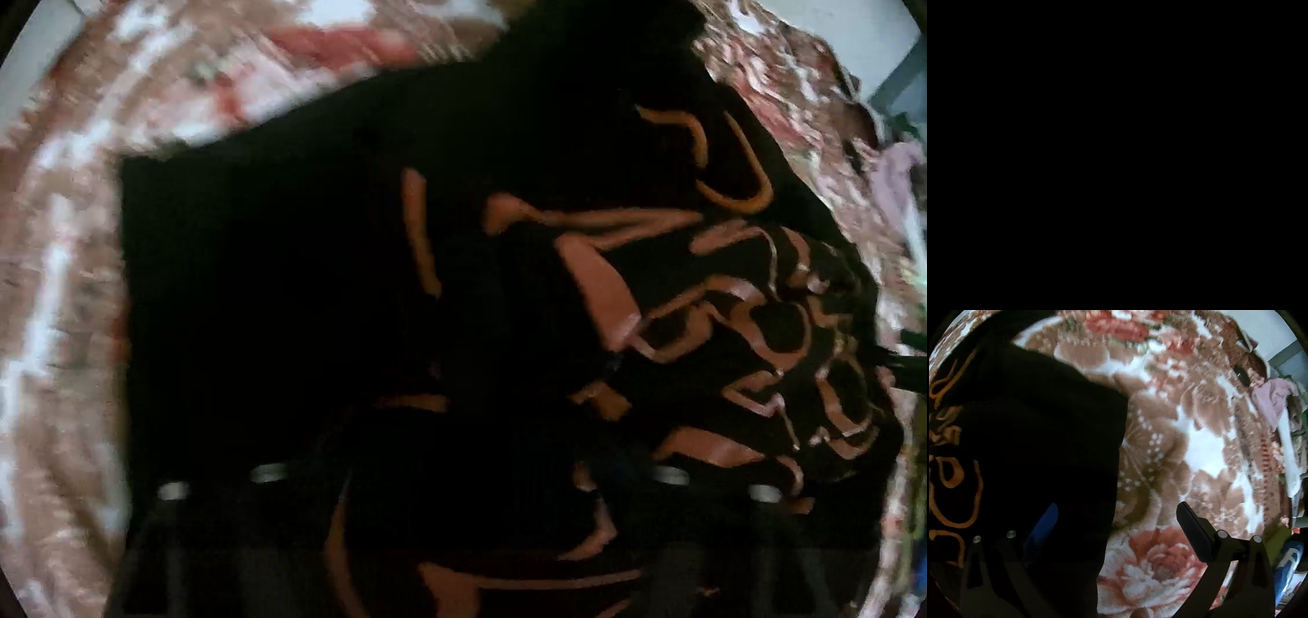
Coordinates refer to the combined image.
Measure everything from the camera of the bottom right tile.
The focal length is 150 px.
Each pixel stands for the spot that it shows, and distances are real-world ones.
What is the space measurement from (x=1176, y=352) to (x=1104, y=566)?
0.365m

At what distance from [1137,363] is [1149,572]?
0.920 ft

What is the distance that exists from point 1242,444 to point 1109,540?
309mm

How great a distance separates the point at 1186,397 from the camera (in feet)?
0.628

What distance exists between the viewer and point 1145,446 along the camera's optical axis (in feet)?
0.520

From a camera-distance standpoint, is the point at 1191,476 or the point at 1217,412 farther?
the point at 1217,412

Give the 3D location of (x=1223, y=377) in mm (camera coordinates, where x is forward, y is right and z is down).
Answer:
(252, 272, -224)

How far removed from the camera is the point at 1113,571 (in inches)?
4.80

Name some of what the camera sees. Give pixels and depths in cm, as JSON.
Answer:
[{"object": "garment", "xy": [1042, 442], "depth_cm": 11.3}, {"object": "bedspread", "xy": [1178, 452], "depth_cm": 16.6}]

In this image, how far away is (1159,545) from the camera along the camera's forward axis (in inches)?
5.44

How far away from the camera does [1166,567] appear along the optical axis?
134 mm

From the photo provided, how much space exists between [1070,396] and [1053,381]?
2.9cm

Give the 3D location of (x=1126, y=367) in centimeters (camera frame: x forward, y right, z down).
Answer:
(17.4, 1.1, -13.7)

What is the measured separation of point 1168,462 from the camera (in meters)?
0.160

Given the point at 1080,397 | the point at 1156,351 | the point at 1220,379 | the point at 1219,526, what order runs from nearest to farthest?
the point at 1080,397
the point at 1219,526
the point at 1156,351
the point at 1220,379

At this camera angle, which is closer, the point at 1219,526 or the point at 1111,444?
the point at 1111,444

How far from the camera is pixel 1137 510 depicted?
0.137 m

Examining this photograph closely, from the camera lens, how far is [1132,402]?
0.540 ft
